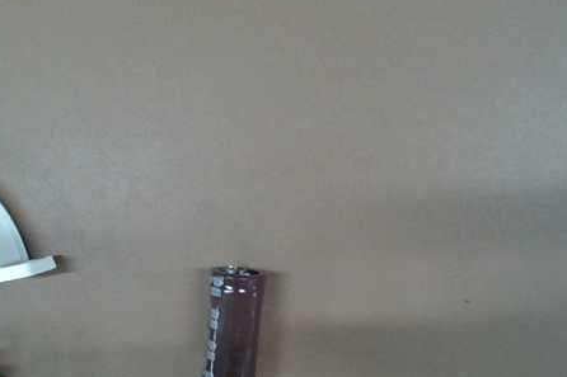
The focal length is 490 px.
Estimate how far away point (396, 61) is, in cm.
25.5
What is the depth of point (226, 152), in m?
0.268
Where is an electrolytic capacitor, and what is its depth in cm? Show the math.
Pixel: (235, 329)
Endpoints: (209, 328), (258, 333)
Span in pixels = sqrt((258 - 209)^2 + (333 - 328)^2) = 49 px
Real span: about 2.5 cm
Depth = focal length * real span / span in pixels = 490 * 2.5 / 49 = 25.0 cm
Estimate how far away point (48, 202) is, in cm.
28.0
